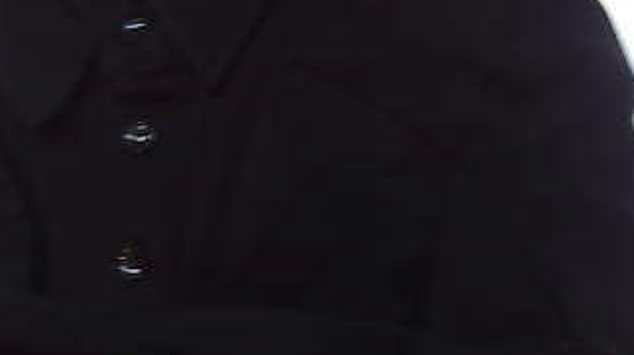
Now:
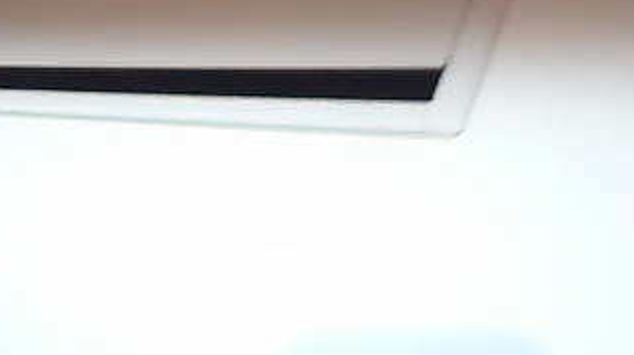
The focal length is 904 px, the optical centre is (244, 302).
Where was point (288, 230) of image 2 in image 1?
out of view
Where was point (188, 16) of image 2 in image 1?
out of view
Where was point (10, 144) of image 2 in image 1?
out of view
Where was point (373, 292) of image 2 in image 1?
out of view
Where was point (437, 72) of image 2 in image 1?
out of view
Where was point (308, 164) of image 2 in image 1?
out of view
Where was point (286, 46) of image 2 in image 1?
out of view
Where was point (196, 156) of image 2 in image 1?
out of view
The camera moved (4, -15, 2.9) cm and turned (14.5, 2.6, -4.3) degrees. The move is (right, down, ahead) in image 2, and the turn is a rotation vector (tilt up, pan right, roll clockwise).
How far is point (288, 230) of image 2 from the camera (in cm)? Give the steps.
Same point in image 1: out of view, so can't triangulate
Depth by eye ≈ 34.6 cm
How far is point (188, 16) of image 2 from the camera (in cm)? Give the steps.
Same point in image 1: out of view, so can't triangulate
Depth by eye ≈ 43.0 cm
